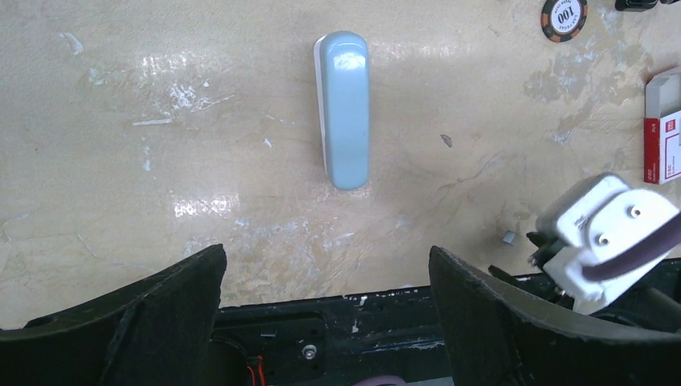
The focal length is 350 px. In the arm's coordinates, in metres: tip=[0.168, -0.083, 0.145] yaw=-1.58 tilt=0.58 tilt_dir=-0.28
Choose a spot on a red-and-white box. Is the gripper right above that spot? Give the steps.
Red-and-white box: at (662, 88)
Going straight down, the gripper lands at: (304, 178)
Gap right in the image ≈ 0.322 m
Gap up in the image ≈ 0.075 m
Image right, in the arm's axes = (cos(yaw), sin(yaw)) = (cos(-1.58), sin(-1.58)) = (-0.009, -1.000)
Image up, in the arm's axes = (-sin(yaw), cos(yaw)) = (1.000, -0.009)
Move = gap right × image right + gap up × image up = 0.322 × (-0.009, -1.000) + 0.075 × (1.000, -0.009) = (0.072, -0.323) m
New position = tip + move = (0.168, -0.083) + (0.072, -0.323) = (0.240, -0.406) m
Distance to move = √(0.072² + (-0.323)²) = 0.331 m
Lined up (within 0.02 m)? 0.331 ≥ 0.02, so no
